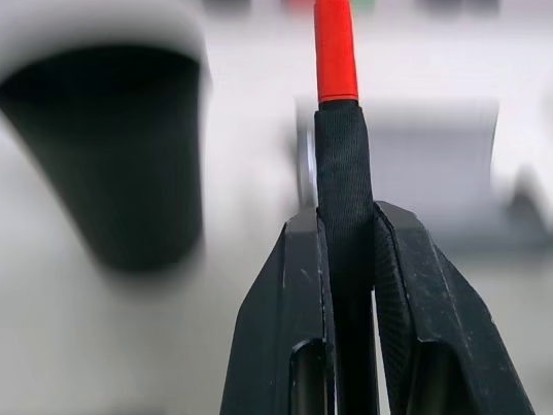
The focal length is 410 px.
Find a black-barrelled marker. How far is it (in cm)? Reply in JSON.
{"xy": [337, 68], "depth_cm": 11.2}
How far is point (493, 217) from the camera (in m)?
0.29
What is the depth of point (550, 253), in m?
0.27
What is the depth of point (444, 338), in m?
0.06
